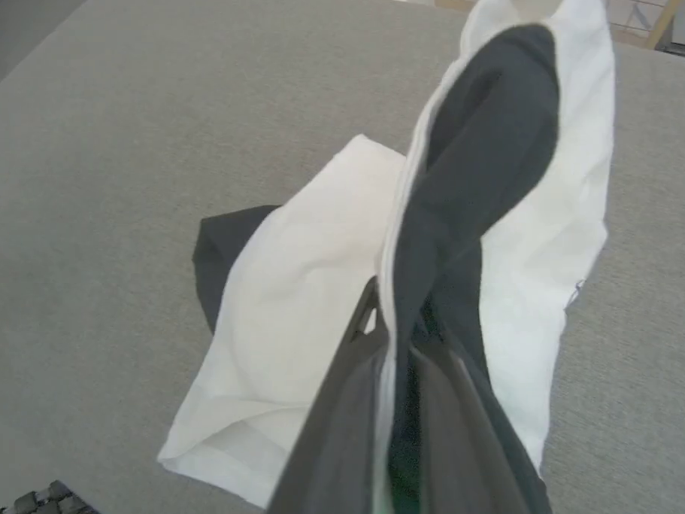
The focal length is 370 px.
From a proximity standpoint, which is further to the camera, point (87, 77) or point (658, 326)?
point (87, 77)

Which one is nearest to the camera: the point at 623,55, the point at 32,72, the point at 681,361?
the point at 681,361

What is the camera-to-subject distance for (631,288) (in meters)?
0.20

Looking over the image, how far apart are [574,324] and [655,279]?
58 millimetres

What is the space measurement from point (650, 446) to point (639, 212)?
0.447 ft

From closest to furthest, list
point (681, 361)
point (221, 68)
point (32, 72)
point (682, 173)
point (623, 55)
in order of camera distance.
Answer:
point (681, 361), point (682, 173), point (623, 55), point (221, 68), point (32, 72)

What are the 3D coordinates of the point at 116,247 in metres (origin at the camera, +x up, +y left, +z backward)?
(0.007, 0.164, -0.288)

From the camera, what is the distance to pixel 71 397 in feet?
0.83

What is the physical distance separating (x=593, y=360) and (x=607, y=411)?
26 millimetres

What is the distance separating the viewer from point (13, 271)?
307mm

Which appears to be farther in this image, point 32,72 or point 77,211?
point 32,72

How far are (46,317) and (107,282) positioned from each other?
0.167 feet

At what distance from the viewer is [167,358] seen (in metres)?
0.25

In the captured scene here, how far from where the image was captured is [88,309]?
275 millimetres

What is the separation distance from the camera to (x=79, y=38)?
0.43m

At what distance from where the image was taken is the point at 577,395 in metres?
0.18

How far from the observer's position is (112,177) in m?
0.32

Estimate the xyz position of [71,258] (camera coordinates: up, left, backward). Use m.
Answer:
(-0.001, 0.201, -0.295)

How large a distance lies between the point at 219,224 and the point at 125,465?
155 mm

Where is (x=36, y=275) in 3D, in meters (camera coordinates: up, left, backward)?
(-0.014, 0.231, -0.299)

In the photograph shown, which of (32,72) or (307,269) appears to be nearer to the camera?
(307,269)

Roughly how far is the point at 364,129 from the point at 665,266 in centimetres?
21.9

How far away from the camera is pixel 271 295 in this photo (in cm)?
21.7
